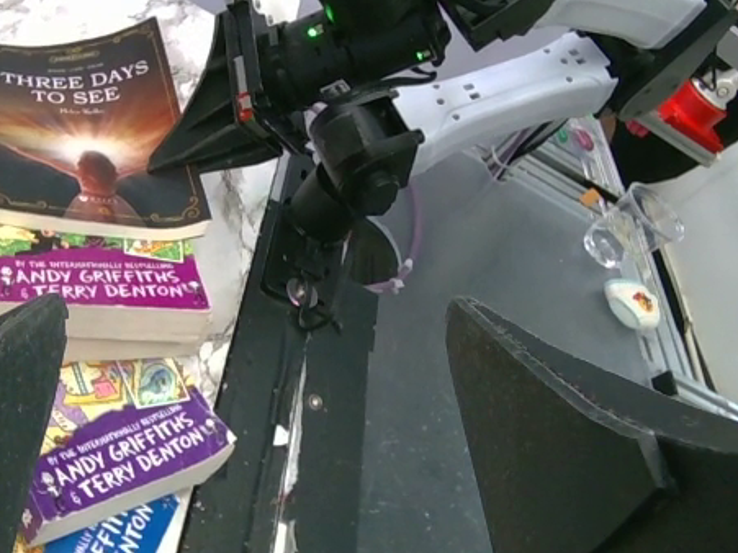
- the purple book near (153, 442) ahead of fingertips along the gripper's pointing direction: 0.06 m.
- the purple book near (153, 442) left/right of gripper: Left.
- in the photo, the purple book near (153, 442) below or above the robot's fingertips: Below.
